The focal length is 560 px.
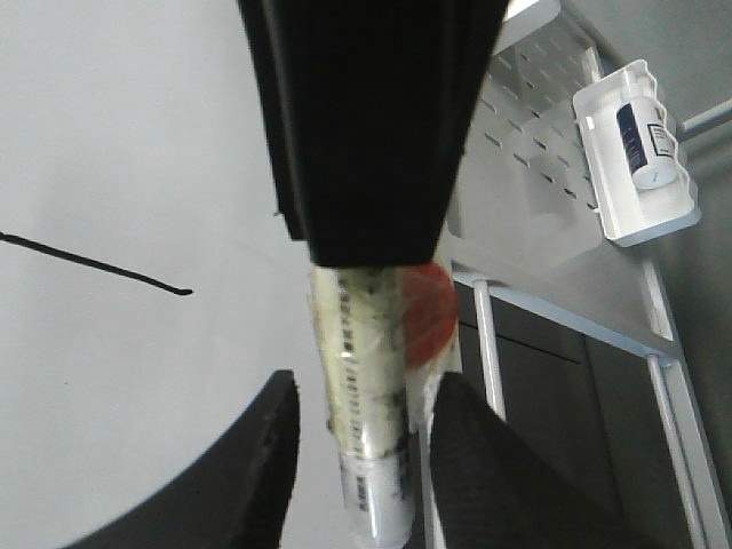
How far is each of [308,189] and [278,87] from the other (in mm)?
15

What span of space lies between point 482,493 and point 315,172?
2.19 inches

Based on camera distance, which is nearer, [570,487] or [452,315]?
[570,487]

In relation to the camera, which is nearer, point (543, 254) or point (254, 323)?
point (254, 323)

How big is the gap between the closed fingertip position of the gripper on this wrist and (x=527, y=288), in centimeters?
31.1

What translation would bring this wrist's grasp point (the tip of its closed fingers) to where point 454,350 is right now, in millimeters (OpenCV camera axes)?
(22, -9, 20)

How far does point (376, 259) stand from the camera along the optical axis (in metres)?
0.093

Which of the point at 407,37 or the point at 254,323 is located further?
the point at 254,323

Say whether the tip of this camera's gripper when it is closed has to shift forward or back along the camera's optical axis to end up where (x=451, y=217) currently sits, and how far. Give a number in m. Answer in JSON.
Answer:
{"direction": "forward", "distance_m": 0.265}

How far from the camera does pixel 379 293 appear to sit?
97 mm

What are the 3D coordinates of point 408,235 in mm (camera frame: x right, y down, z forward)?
(7, -3, 90)

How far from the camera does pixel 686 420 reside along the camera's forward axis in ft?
1.736

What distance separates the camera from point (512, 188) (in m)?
0.470

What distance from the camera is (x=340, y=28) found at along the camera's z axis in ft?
0.228

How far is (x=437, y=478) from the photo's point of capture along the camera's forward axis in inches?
4.67

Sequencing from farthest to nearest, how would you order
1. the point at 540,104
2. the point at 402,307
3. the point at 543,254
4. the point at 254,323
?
the point at 540,104
the point at 543,254
the point at 254,323
the point at 402,307

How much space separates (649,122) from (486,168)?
0.748ft

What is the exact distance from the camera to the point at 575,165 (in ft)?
1.966

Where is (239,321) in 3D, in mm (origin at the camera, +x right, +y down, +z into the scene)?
(-77, 43, 343)

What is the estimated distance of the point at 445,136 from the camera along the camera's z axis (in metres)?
0.081

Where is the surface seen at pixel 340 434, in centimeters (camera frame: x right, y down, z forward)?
(-0.5, 3.5, 10.9)

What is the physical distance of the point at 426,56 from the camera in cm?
7.3

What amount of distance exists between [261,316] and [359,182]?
0.288 meters

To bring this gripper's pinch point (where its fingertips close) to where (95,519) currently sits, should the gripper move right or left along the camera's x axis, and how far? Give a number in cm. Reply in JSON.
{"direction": "left", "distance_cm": 11.6}

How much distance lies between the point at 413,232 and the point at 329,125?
0.075 feet

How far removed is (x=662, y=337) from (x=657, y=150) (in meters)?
0.182

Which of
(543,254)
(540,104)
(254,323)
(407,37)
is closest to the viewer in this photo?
(407,37)
